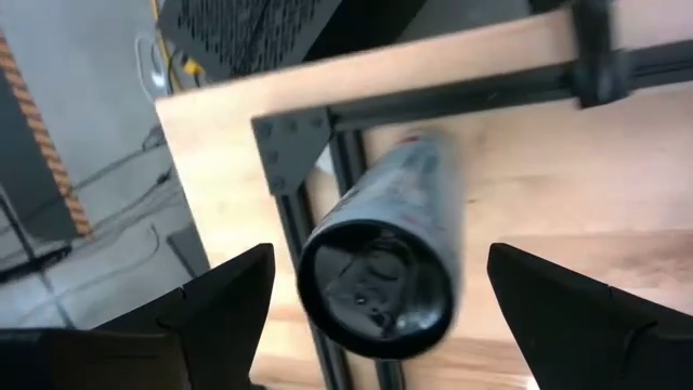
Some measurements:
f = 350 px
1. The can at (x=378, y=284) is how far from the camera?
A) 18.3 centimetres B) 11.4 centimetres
B
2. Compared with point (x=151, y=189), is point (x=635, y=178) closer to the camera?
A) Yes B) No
A
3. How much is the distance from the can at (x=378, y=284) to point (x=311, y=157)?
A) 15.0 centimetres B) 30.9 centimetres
A
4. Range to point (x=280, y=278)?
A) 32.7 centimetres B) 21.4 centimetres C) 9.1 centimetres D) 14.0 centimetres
A
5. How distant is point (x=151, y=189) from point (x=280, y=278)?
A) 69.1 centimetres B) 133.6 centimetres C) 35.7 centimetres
B
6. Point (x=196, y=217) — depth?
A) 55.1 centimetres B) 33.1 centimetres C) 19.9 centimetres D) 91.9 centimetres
B
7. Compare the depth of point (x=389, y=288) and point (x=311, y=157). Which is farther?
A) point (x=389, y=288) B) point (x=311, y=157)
B
